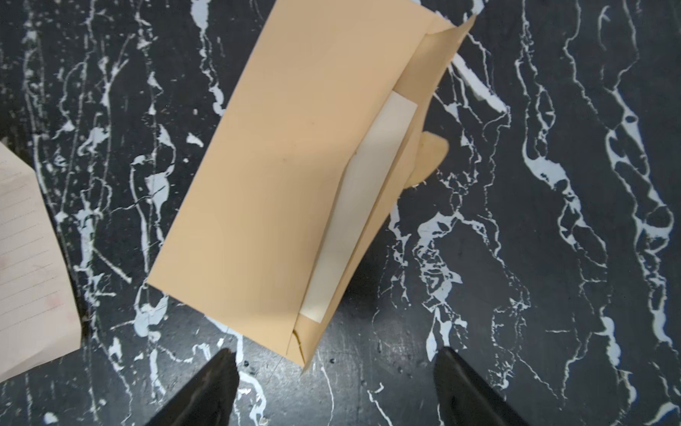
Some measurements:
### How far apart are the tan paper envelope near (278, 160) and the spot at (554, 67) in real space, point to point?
The actual distance between the tan paper envelope near (278, 160) and the spot at (554, 67) is close to 187 mm.

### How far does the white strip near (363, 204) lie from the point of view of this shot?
From the viewpoint of this photo, the white strip near (363, 204) is 159 mm away.

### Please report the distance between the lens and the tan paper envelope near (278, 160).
The distance from the camera to the tan paper envelope near (278, 160) comes out to 159 mm.

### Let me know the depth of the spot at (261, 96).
The spot at (261, 96) sits 160 mm from the camera.

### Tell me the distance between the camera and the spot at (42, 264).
The range from the camera to the spot at (42, 264) is 154 mm.

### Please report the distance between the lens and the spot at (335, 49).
The spot at (335, 49) is at a depth of 162 mm.

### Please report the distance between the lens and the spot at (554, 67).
The spot at (554, 67) lies at roughly 168 mm from the camera.

